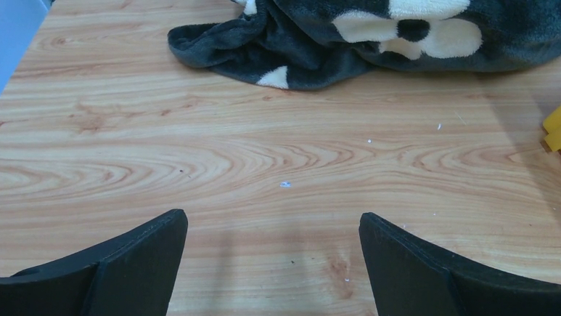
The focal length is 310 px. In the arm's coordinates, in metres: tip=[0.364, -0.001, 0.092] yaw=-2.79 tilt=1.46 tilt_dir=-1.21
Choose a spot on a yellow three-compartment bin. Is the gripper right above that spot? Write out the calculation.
Yellow three-compartment bin: pixel (558, 123)
Spot straight below the gripper: (277, 267)
Gap right in the image ~ 0.226 m
Gap up in the image ~ 0.111 m
Image right, in the arm's axes = (cos(yaw), sin(yaw)) = (cos(-2.79), sin(-2.79)) = (-0.939, -0.344)
Image up, in the arm's axes = (-sin(yaw), cos(yaw)) = (0.344, -0.939)
Move = gap right * image right + gap up * image up = 0.226 * (-0.939, -0.344) + 0.111 * (0.344, -0.939) = (-0.174, -0.182) m
New position = tip + move = (0.364, -0.001) + (-0.174, -0.182) = (0.190, -0.183) m
Length of the move = sqrt((-0.174)**2 + (-0.182)**2) = 0.252 m
Lined up (within 0.02 m)? 0.252 >= 0.02, so no
